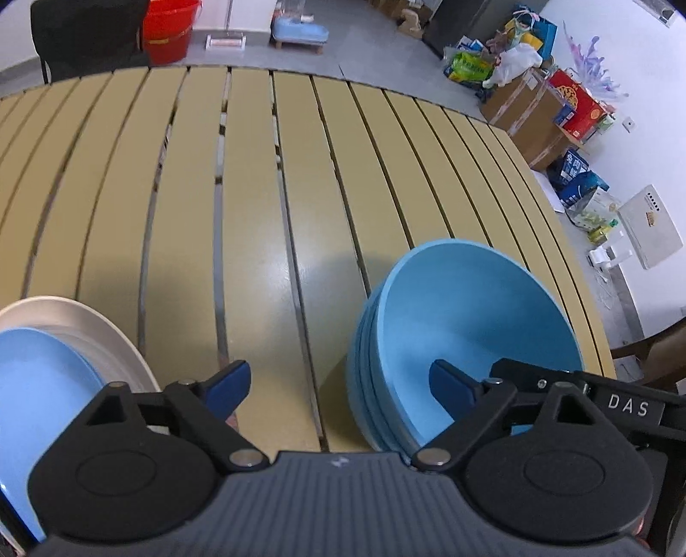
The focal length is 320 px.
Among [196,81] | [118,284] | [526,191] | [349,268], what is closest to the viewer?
[118,284]

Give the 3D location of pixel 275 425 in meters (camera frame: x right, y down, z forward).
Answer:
(-0.044, 0.089, 0.191)

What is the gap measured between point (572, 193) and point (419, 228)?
5.942 ft

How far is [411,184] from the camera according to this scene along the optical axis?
0.34m

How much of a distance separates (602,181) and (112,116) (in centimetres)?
215.4

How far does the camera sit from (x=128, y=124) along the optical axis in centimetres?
25.1

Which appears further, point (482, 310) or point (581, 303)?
point (581, 303)

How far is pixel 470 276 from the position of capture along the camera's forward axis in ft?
0.63

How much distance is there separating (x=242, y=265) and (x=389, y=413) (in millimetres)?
158

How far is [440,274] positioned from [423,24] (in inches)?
127.10

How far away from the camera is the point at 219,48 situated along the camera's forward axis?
1.14 metres

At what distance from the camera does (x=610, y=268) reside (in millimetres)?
1421

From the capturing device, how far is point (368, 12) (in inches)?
84.77

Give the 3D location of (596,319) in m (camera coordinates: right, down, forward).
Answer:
(0.378, 0.048, 0.370)

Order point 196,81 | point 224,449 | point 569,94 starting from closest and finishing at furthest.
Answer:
point 224,449, point 196,81, point 569,94

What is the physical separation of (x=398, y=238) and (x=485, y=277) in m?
0.12

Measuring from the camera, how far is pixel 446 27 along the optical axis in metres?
1.83

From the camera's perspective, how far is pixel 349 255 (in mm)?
267

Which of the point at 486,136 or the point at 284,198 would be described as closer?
the point at 284,198

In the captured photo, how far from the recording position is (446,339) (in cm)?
20.4

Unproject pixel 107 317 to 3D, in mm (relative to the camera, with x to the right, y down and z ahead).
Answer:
(-165, 21, 180)

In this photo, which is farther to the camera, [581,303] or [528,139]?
[528,139]

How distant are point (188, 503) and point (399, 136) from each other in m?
0.41
